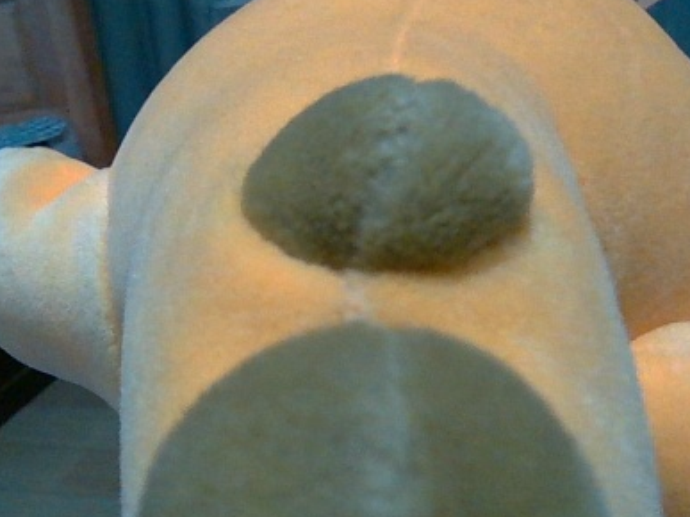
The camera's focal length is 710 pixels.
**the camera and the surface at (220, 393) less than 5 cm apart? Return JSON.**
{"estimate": false}

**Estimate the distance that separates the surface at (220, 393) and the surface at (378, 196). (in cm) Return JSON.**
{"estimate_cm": 2.3}

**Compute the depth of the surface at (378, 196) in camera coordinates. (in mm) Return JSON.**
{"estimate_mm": 64}

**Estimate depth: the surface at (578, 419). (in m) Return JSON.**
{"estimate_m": 0.068}

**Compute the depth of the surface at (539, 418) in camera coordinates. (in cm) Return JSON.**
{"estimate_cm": 6.4}

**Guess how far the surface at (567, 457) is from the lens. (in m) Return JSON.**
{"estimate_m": 0.063}

